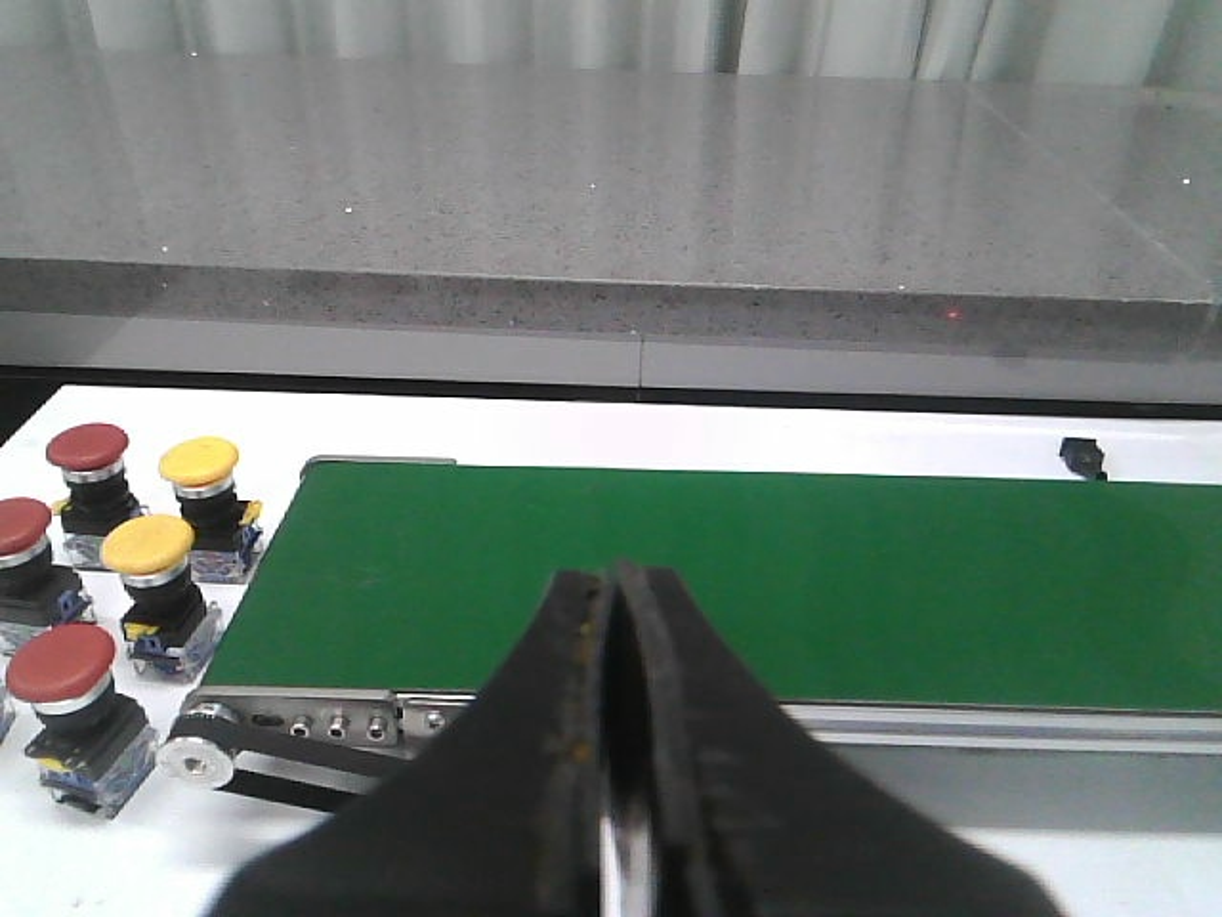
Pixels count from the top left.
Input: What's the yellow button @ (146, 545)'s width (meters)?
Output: Around 0.037 m
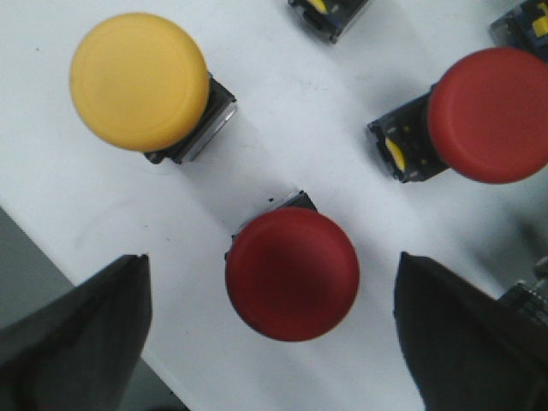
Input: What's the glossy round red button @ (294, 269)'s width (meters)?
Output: Around 0.038 m
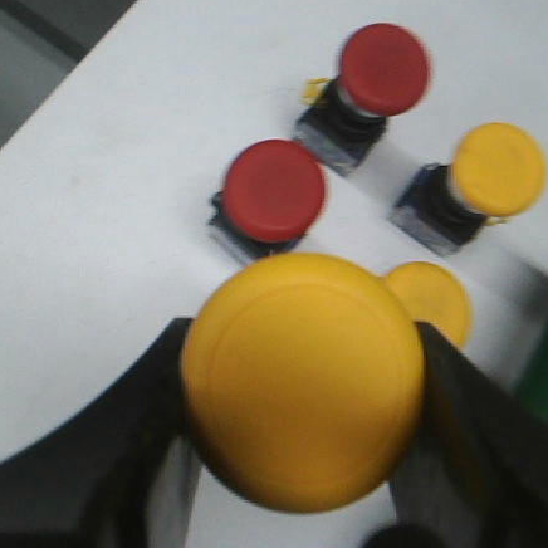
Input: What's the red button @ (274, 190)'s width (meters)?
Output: Around 0.035 m
